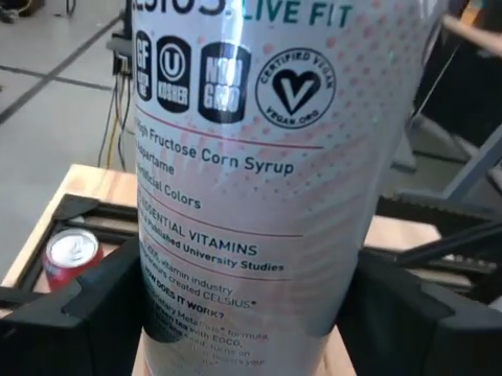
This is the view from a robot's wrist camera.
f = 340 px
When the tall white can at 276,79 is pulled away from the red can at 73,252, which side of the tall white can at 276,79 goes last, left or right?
left
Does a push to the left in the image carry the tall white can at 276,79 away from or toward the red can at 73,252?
toward
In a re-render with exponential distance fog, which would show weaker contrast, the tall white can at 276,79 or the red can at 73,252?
the red can
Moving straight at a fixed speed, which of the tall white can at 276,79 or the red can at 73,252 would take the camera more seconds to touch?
the red can
